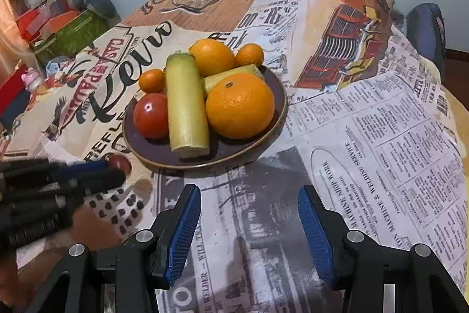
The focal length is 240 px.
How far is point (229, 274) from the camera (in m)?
0.155
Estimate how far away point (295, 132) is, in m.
0.235
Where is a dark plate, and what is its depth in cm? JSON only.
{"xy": [155, 153], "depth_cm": 22.7}
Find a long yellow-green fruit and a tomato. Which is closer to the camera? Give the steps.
Long yellow-green fruit: at (189, 136), depth ~ 19.9 cm
Tomato: at (151, 122), depth ~ 22.4 cm
Comparison: 19.9 < 22.4
Closer: long yellow-green fruit
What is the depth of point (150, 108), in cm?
22.5
